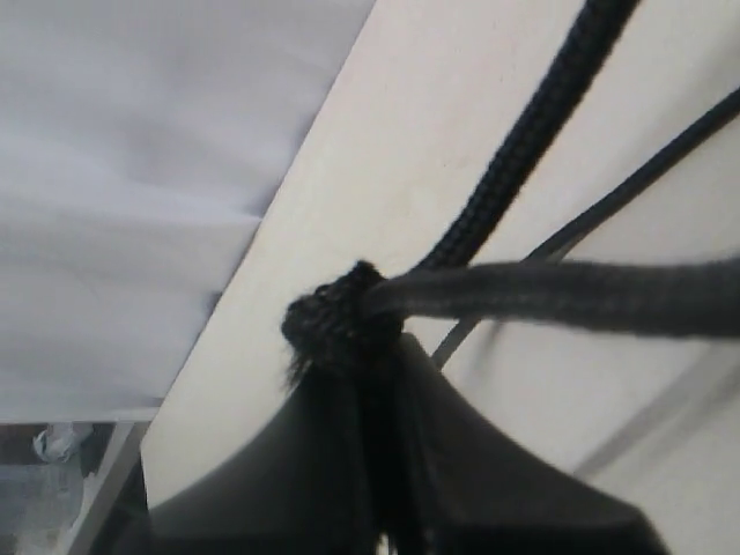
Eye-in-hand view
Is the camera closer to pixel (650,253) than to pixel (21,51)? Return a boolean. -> true
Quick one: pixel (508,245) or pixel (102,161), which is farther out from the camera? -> pixel (102,161)
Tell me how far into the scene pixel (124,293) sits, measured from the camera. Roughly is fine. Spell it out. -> four hundred fifty-eight millimetres
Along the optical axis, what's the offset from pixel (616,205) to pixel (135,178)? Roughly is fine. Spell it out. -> one hundred seventy-seven millimetres
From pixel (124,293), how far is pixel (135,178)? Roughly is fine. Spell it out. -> one hundred four millimetres
